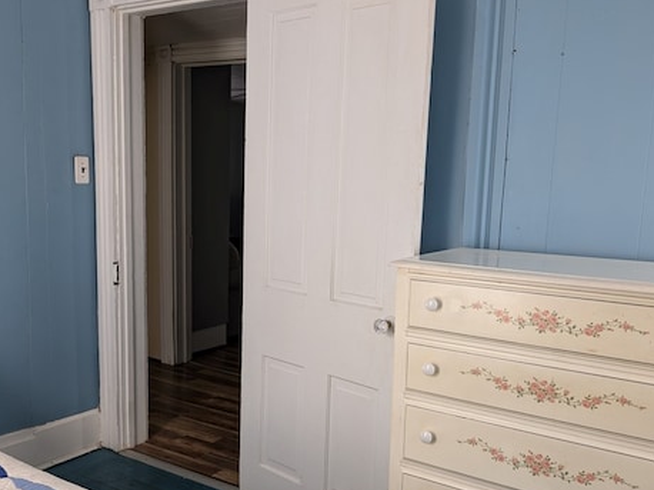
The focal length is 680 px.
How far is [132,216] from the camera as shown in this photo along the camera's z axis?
3168 mm

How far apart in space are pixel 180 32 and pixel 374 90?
8.30 feet

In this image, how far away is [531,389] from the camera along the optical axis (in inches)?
65.1

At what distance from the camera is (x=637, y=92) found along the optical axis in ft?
6.33

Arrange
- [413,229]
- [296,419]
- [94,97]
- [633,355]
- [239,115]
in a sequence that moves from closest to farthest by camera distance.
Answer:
[633,355] < [413,229] < [296,419] < [94,97] < [239,115]

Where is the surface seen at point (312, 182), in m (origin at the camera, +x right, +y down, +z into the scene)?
(-0.05, -0.22, 2.38)

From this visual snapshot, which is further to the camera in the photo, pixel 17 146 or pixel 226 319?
pixel 226 319

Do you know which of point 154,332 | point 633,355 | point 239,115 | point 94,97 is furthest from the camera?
point 239,115

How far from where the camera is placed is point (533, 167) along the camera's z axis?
2107 mm

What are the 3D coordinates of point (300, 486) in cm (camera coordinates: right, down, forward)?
(-10, 91, 251)

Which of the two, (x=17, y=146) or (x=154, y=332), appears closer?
(x=17, y=146)

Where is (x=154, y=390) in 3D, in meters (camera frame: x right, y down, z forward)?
(-1.08, 0.91, 4.16)

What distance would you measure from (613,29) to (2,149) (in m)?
2.27

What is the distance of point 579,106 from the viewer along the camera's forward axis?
6.64ft

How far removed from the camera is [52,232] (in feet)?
9.73

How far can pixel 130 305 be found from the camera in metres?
3.20

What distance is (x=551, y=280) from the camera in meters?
1.59

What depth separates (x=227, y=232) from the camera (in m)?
5.35

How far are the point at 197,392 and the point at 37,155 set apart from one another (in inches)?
73.9

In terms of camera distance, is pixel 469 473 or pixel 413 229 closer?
pixel 469 473

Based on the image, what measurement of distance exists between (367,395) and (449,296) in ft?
2.18

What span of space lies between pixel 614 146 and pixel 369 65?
30.9 inches

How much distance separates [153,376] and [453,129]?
299 cm
